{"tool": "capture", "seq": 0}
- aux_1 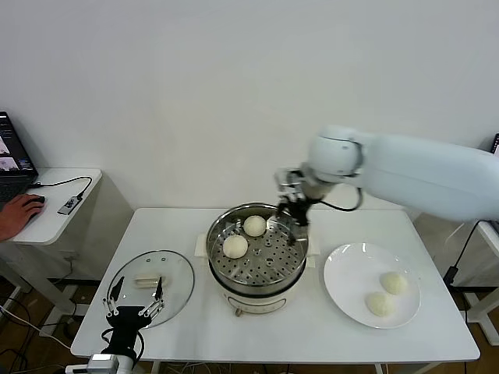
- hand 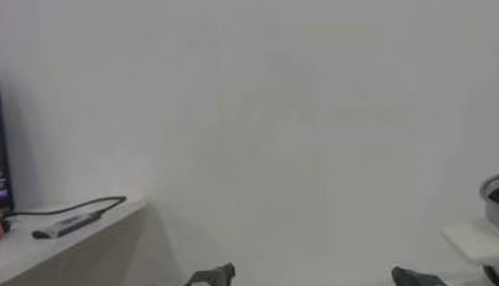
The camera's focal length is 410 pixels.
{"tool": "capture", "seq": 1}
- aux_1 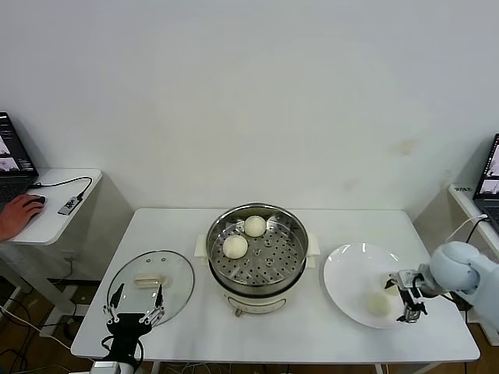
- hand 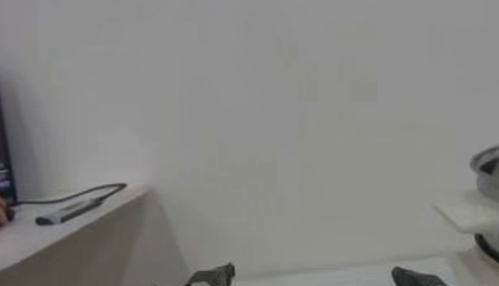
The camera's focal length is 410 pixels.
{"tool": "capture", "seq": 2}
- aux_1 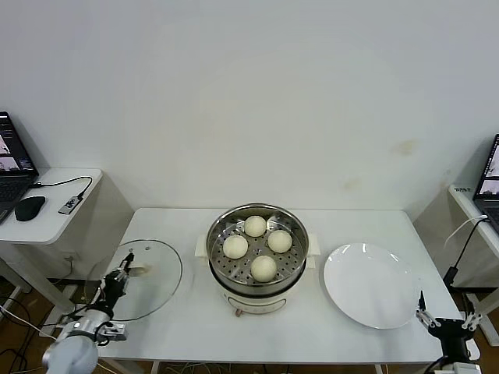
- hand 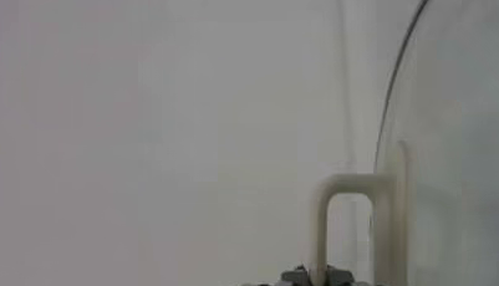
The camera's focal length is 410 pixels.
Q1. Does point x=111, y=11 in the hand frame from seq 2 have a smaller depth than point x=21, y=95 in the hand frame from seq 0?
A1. yes

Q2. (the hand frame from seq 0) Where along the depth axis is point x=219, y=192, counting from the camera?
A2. ~729 millimetres

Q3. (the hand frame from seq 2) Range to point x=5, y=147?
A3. ~606 millimetres

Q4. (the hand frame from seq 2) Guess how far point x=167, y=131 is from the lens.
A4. ~589 millimetres

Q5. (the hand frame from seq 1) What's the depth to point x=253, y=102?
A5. ~715 millimetres

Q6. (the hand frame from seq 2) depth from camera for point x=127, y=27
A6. ~607 millimetres

